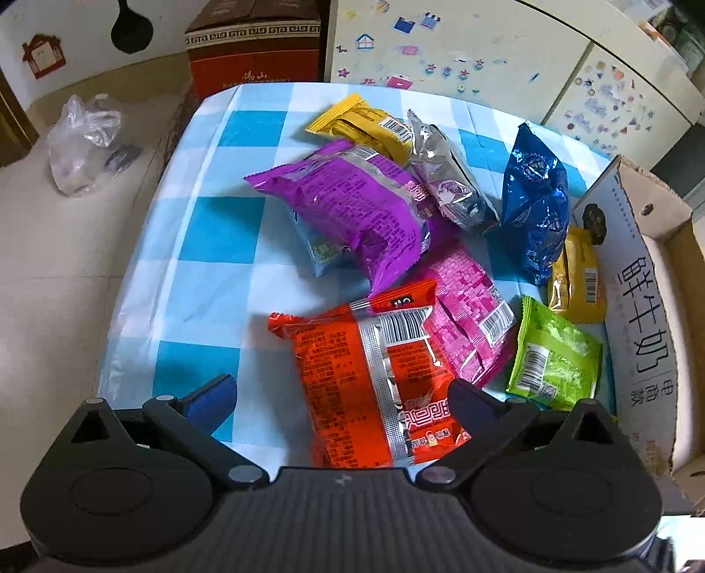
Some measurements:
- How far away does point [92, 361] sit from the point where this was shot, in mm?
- 419 millimetres
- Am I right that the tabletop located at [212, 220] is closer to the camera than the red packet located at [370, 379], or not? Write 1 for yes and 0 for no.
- 0
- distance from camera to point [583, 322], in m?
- 0.205 metres
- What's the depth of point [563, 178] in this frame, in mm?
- 158 millimetres
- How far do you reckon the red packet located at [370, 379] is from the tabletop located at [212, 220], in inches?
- 6.1 inches
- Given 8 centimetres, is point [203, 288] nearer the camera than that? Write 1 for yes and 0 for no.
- 0
